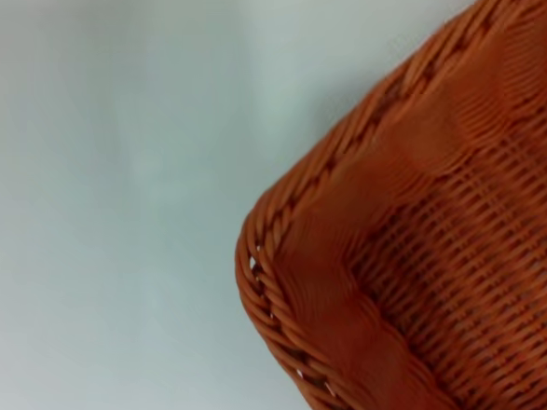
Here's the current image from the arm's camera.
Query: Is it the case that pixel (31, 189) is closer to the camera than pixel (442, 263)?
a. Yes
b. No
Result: b. No
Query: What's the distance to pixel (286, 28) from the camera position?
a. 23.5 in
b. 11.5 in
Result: b. 11.5 in
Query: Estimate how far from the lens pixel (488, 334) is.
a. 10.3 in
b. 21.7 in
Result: a. 10.3 in
